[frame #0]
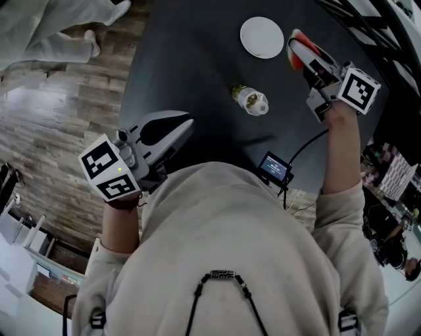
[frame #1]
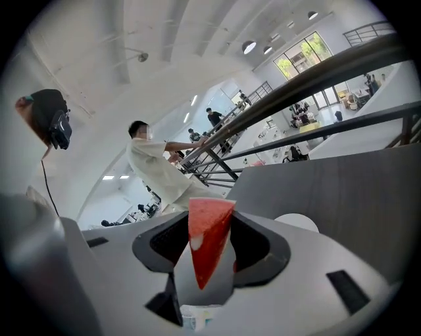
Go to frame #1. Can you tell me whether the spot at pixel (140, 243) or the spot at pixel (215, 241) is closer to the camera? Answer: The spot at pixel (140, 243) is closer.
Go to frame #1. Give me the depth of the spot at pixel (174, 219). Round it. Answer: Depth: 7cm.
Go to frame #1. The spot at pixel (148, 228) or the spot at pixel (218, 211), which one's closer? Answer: The spot at pixel (148, 228) is closer to the camera.
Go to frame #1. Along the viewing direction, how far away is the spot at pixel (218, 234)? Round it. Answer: Around 7cm.
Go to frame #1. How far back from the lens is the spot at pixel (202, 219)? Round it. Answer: About 7cm from the camera.
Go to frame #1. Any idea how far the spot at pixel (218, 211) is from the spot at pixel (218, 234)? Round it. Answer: Looks like 2cm.
